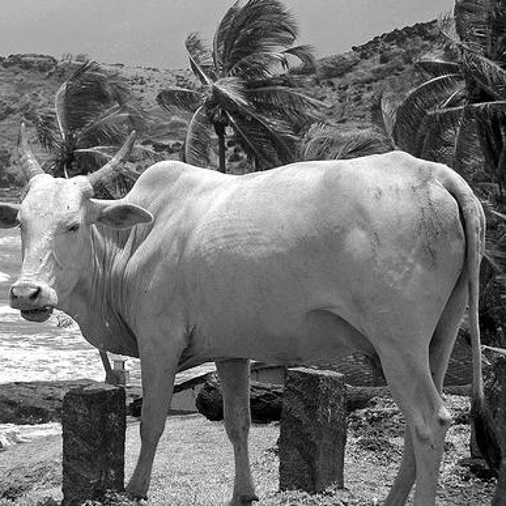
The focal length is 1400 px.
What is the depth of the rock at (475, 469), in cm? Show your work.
Opposite edges: (463, 458), (490, 481)
Actual span: about 26.3 cm
Span in pixels = sqrt((490 - 463)^2 + (481 - 458)^2) = 35 px
Depth = focal length * actual span / span in pixels = 1400 * 26.3 / 35 = 1052.0 cm
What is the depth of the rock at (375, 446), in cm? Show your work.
Opposite edges: (356, 443), (394, 445)
Actual span: about 34.0 cm
Span in pixels = sqrt((394 - 356)^2 + (445 - 443)^2) = 38 px
Depth = focal length * actual span / span in pixels = 1400 * 34.0 / 38 = 1252.6 cm
